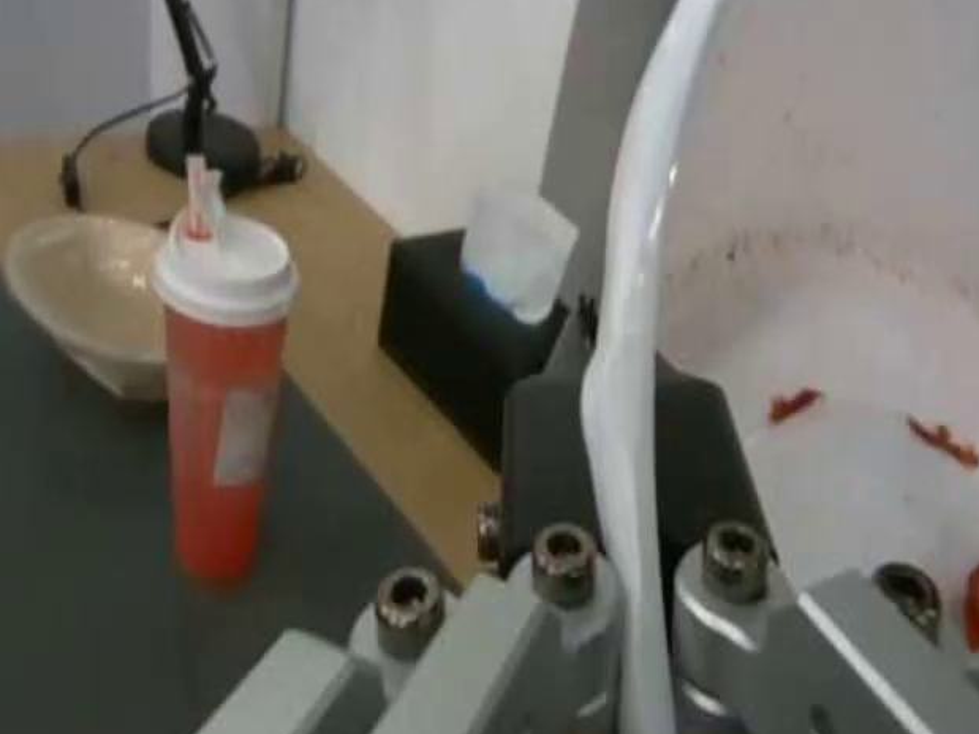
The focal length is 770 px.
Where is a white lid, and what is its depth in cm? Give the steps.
Location: (231, 280)
Edges: (159, 253), (297, 288)
Span in pixels = √((297 − 159)² + (288 − 253)²) = 142 px
Real span ≈ 8.7 cm
Depth = focal length × real span ÷ span in pixels = 770 × 8.7 ÷ 142 = 47.2 cm
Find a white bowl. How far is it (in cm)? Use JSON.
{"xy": [73, 269], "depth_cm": 69.8}
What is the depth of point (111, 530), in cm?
57.1
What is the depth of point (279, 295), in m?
0.49
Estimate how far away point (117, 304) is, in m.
0.71
